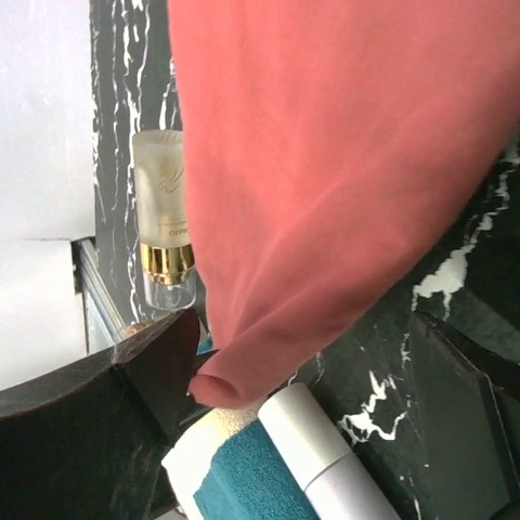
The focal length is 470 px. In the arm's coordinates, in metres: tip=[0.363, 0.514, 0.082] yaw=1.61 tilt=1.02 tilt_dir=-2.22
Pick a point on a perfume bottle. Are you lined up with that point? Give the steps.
Perfume bottle: pixel (166, 248)
Spot straight below the gripper: (342, 306)
Gap right in the picture ≈ -0.181 m
Gap up in the picture ≈ -0.019 m (measured in the arm's xy plane; from this camera angle, the point appears above the landing spot)
Picture right, in the arm's axes = (cos(yaw), sin(yaw)) = (cos(1.61), sin(1.61)) = (-0.039, 0.999)
Picture up, in the arm's axes = (-sin(yaw), cos(yaw)) = (-0.999, -0.039)
Move = gap right * picture right + gap up * picture up = -0.181 * (-0.039, 0.999) + (-0.019) * (-0.999, -0.039) = (0.026, -0.180) m
Goal = tip + move = (0.363, 0.514) + (0.026, -0.180) = (0.389, 0.334) m
Distance to move = sqrt(0.026^2 + (-0.180)^2) = 0.182 m
Lined up (within 0.02 m)? 0.182 >= 0.02, so no
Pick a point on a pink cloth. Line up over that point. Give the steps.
Pink cloth: pixel (356, 100)
Spot straight below the gripper: (342, 306)
Gap right in the picture ≈ -0.007 m (measured in the arm's xy plane; from this camera angle, the point appears right of the landing spot)
Gap up in the picture ≈ 0.066 m
Picture right, in the arm's axes = (cos(yaw), sin(yaw)) = (cos(1.61), sin(1.61)) = (-0.039, 0.999)
Picture up, in the arm's axes = (-sin(yaw), cos(yaw)) = (-0.999, -0.039)
Move = gap right * picture right + gap up * picture up = -0.007 * (-0.039, 0.999) + 0.066 * (-0.999, -0.039) = (-0.066, -0.010) m
Goal = tip + move = (0.363, 0.514) + (-0.066, -0.010) = (0.297, 0.504) m
Distance to move = sqrt((-0.066)^2 + (-0.010)^2) = 0.067 m
Lined up before moving (within 0.02 m)? 0.067 >= 0.02, so no
